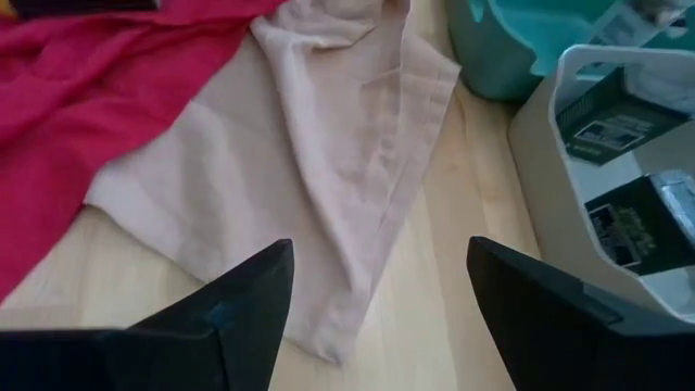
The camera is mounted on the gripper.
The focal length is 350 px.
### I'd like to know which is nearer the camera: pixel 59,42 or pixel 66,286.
pixel 66,286

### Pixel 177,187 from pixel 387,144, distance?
158 mm

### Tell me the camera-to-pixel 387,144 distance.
280 mm

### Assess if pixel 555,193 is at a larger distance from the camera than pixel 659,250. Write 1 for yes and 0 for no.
1

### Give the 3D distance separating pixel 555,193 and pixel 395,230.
119 mm

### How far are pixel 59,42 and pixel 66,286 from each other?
176 mm

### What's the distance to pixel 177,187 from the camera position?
249 mm

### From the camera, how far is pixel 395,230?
265 mm

